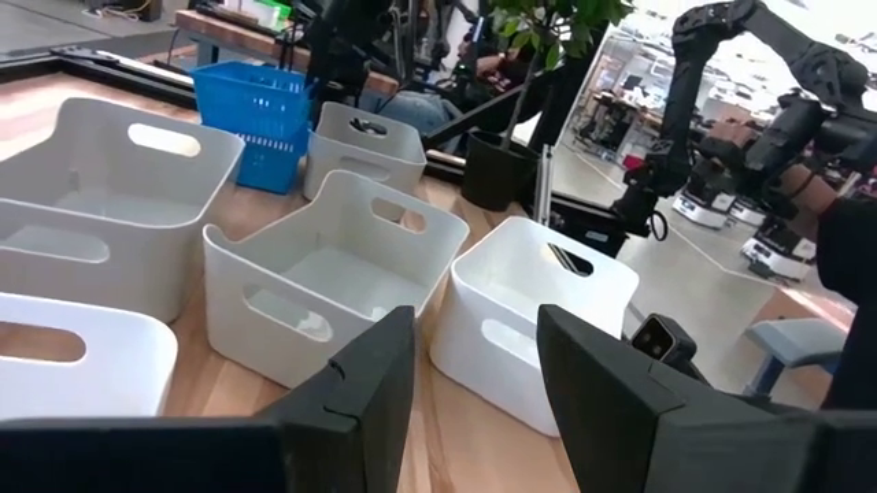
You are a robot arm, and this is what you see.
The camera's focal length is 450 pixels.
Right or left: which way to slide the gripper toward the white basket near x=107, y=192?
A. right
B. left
B.
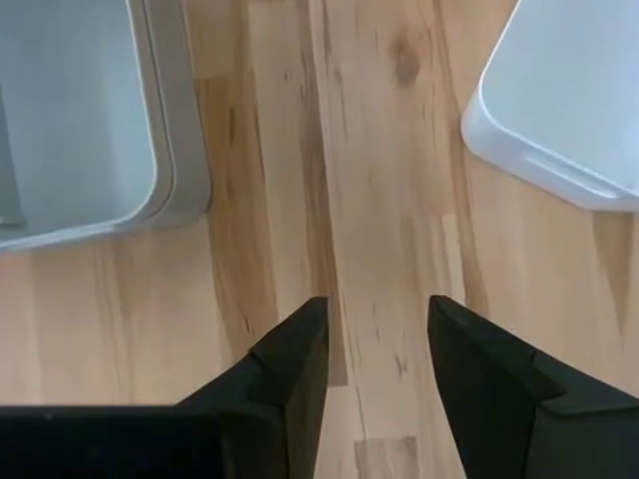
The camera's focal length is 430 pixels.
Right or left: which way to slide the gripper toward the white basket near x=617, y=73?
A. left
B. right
B.
